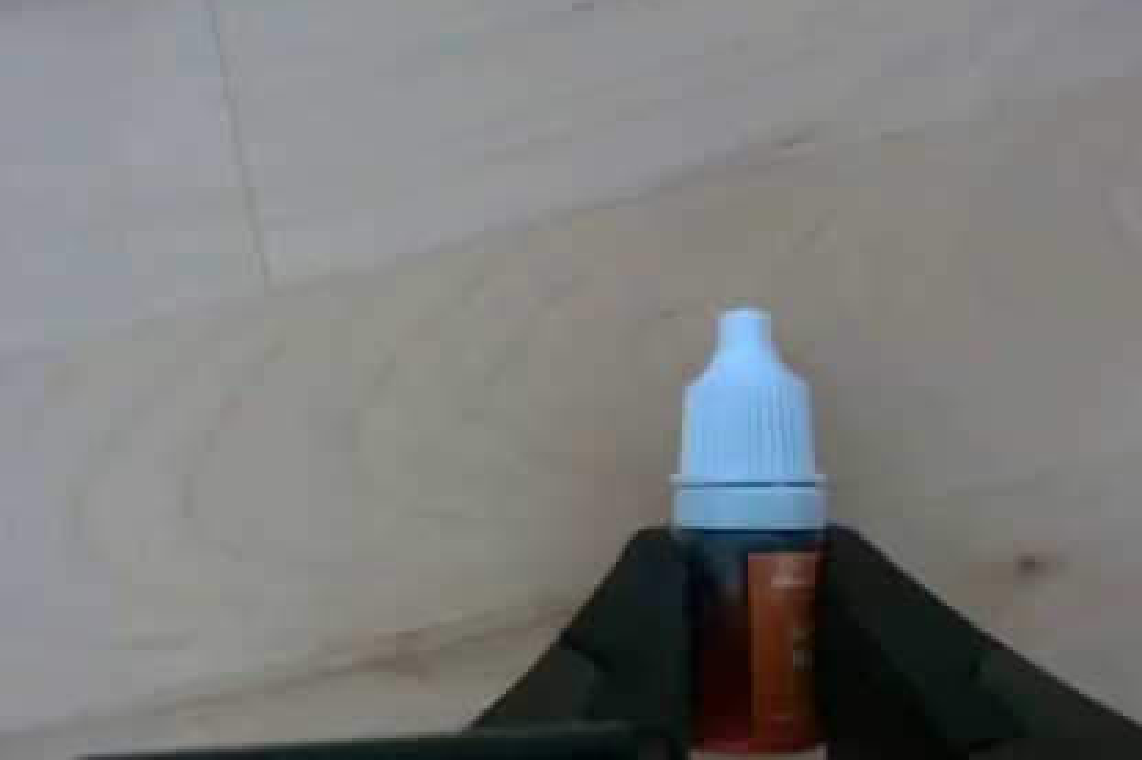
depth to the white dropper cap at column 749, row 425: 0.092 m
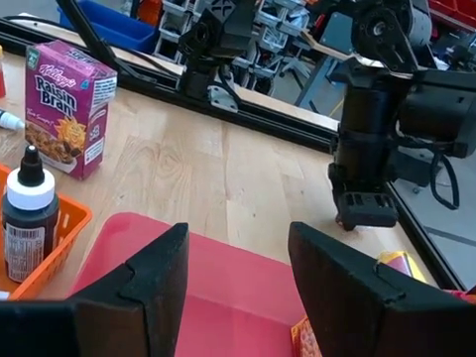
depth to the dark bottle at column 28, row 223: 0.204 m
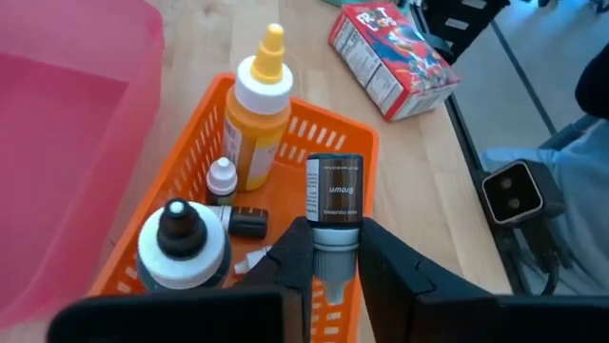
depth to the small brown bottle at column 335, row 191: 0.095 m
